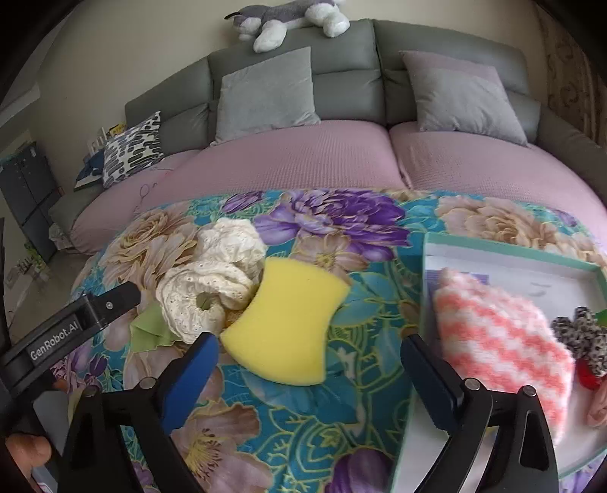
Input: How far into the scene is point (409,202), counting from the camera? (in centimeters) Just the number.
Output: 29.5
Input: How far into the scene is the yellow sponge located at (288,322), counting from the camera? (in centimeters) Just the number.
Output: 16.2
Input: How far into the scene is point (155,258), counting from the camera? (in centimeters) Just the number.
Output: 30.5
